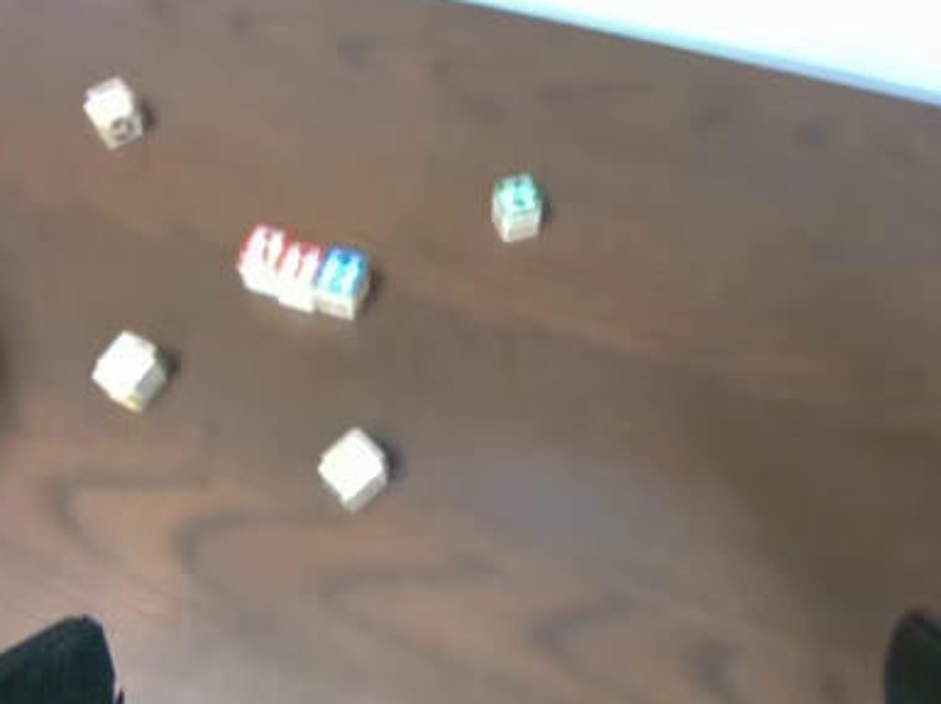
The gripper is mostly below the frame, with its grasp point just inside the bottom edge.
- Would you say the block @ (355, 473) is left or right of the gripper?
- Left
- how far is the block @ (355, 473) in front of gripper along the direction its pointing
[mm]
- About 360mm
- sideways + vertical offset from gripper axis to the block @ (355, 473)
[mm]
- 85mm left / 187mm down
